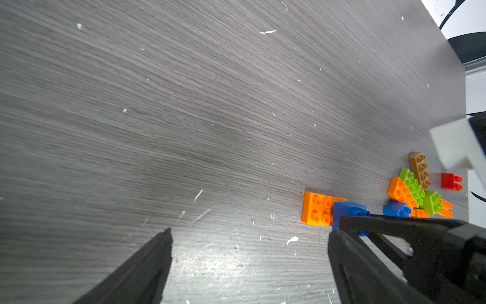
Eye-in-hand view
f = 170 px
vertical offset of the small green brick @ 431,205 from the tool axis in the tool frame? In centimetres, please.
14.0 down
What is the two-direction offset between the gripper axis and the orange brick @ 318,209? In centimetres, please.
8.2 right / 5.7 down
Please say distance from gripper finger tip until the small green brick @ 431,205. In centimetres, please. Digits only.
40.3
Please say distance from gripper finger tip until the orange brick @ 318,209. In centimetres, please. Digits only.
12.7
